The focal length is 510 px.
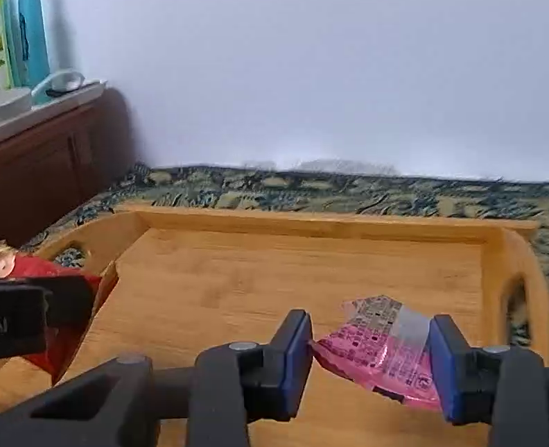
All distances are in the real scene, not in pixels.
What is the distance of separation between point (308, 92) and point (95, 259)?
0.340 meters

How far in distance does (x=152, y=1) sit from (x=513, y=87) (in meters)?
0.476

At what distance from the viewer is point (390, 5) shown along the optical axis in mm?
540

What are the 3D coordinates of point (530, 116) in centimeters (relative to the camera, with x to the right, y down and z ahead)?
(29.3, -12.3, 53.8)

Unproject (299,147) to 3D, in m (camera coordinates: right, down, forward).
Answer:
(0.031, -0.097, 0.657)

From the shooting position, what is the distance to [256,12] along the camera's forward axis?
0.600 metres

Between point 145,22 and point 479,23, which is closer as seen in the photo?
point 479,23

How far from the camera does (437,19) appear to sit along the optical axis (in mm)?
529

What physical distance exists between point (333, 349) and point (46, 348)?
0.101m

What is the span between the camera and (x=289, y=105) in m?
0.637

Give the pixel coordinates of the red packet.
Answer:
[31,271]

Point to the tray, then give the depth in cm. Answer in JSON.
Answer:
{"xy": [308, 271], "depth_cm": 37.1}

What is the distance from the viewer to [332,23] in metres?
0.574

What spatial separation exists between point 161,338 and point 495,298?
21.1cm

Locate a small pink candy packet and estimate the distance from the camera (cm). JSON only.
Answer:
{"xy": [388, 347], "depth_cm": 13.6}

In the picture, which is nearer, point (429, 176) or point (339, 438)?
point (339, 438)

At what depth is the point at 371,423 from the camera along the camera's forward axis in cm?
23.5

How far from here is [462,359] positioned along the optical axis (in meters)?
0.098

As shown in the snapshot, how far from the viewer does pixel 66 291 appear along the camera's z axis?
18.0 centimetres
